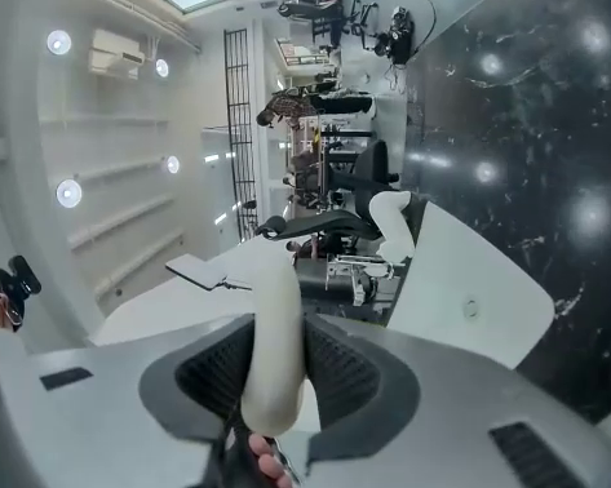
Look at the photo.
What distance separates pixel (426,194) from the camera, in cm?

35.1 cm

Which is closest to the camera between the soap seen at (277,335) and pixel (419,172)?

the soap seen at (277,335)

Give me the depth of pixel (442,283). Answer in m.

0.314 m

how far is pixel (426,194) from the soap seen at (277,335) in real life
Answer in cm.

38.5 cm

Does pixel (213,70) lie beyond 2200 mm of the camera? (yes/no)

yes

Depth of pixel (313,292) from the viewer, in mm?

2126 mm

